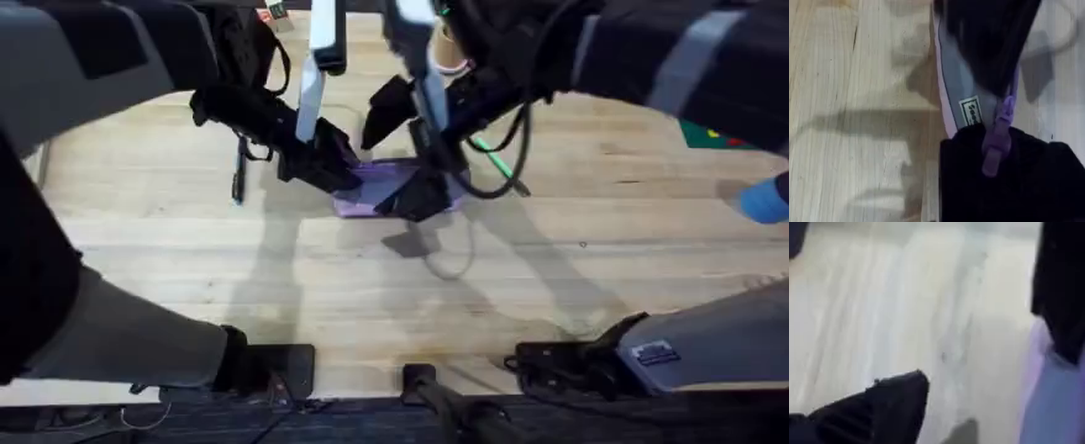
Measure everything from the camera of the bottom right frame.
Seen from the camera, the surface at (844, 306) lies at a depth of 15.0 inches.
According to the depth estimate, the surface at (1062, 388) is 10.0 inches from the camera.
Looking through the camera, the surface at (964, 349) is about 13.7 inches away.
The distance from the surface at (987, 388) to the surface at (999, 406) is 0.6 inches.
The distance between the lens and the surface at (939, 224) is 14.9 inches.
